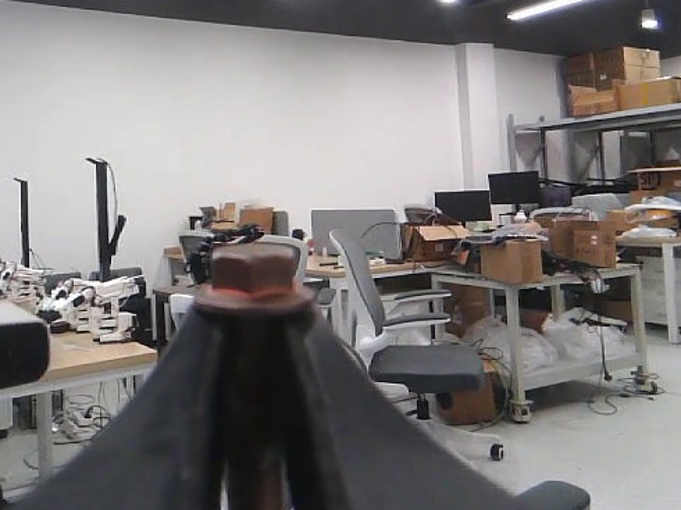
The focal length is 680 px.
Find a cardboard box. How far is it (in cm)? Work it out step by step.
Position in the image: (512, 261)
Edge pixels: (512, 241), (512, 282)
Apparent span = 282 - 241 = 41 px
Actual span ≈ 20.6 cm
Distance = focal length * actual span / apparent span = 680 * 20.6 / 41 = 341.7 cm
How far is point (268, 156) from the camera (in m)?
5.705
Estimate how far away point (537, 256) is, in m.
3.404
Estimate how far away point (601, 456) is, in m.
2.859
